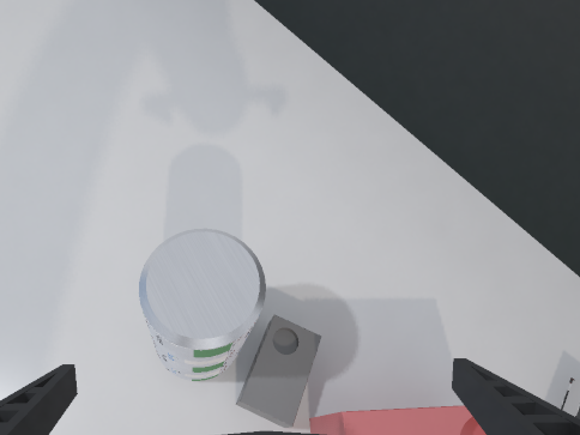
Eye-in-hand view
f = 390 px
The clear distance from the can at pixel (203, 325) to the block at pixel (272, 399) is 1.3 cm.
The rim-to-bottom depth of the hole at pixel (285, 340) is 0.6 cm.
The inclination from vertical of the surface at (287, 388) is 90°.
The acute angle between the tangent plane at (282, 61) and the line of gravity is 90°.
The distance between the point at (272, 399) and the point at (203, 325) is 11.1 cm.
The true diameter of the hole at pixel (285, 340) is 1.9 cm.
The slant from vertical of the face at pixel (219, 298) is 90°.
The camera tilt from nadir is 32°.
